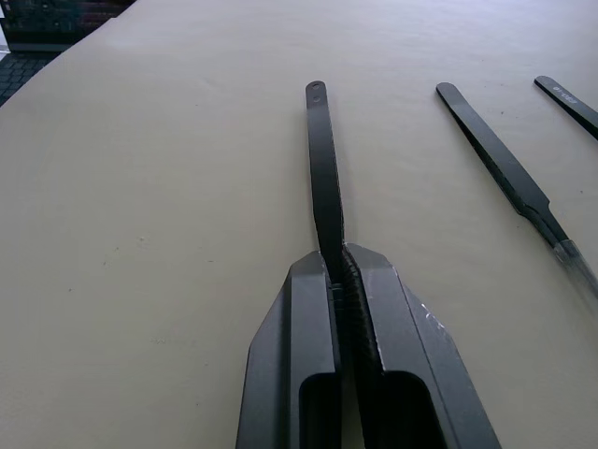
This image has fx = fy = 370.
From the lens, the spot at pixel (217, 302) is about 3.9 inches away.
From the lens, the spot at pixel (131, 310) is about 3.9 inches away.
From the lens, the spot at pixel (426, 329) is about 2.6 inches away.
